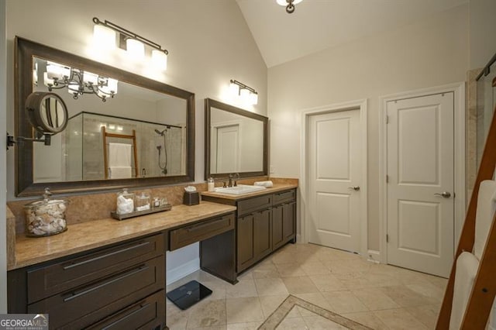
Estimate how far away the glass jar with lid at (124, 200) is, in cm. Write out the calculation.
Edges: (124, 188), (124, 214)
Real size ≈ 21.3 cm
Size in the image = 214 - 188 = 26 px
Focal length ≈ 210 px
Depth = focal length × real size / size in the image = 210 × 21.3 / 26 = 172.0 cm
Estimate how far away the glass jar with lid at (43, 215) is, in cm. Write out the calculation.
Edges: (47, 187), (47, 236)
Real size ≈ 30.4 cm
Size in the image = 236 - 187 = 49 px
Depth = focal length × real size / size in the image = 210 × 30.4 / 49 = 130.3 cm
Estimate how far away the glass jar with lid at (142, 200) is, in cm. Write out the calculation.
Edges: (142, 191), (142, 210)
Real size ≈ 17.1 cm
Size in the image = 210 - 191 = 19 px
Depth = focal length × real size / size in the image = 210 × 17.1 / 19 = 189.0 cm
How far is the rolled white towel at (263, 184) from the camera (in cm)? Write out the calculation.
Edges: (253, 184), (273, 184)
Real size ≈ 29.0 cm
Size in the image = 273 - 253 = 20 px
Depth = focal length × real size / size in the image = 210 × 29.0 / 20 = 304.5 cm
